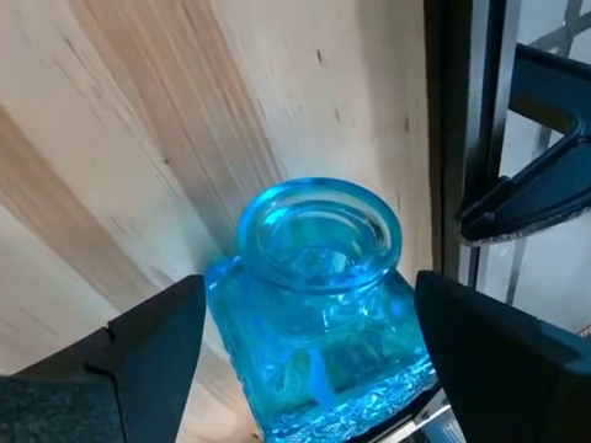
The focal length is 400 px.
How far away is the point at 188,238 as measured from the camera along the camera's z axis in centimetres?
14.0

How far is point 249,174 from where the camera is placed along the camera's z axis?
13.7cm

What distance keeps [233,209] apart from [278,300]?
3.8 cm

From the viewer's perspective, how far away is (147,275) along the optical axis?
0.463 feet

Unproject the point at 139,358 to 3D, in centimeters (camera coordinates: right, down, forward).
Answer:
(-2.6, 2.3, 6.4)

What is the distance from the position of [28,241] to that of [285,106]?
8.8 centimetres

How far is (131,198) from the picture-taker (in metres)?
0.12

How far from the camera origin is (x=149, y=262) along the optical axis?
5.44 inches

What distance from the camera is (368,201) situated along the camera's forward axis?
12.9 centimetres

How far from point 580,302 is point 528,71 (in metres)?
4.27

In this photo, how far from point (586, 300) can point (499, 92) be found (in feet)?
14.53

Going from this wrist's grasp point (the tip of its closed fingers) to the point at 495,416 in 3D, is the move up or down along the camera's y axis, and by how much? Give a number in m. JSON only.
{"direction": "down", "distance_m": 0.017}

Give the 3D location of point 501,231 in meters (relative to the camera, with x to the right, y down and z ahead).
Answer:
(0.086, 0.004, 0.171)

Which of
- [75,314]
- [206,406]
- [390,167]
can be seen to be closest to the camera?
[75,314]

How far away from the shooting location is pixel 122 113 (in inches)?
4.15

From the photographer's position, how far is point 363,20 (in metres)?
0.12

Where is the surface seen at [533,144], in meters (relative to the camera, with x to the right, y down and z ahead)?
(0.113, -0.037, 0.195)

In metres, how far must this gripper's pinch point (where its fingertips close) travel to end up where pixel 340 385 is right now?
0.03

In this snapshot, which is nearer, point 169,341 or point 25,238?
point 169,341

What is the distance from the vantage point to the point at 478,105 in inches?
5.69

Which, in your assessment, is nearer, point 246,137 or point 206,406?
point 246,137

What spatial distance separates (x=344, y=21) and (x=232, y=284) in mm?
90

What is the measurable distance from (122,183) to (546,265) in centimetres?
323.2

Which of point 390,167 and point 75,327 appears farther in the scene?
point 390,167

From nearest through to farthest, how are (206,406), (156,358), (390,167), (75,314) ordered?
1. (156,358)
2. (75,314)
3. (390,167)
4. (206,406)

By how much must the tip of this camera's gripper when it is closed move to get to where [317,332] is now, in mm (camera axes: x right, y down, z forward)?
(2, 15, 12)

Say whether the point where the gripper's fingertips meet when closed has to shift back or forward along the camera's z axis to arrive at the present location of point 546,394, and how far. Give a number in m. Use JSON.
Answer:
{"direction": "back", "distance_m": 0.047}
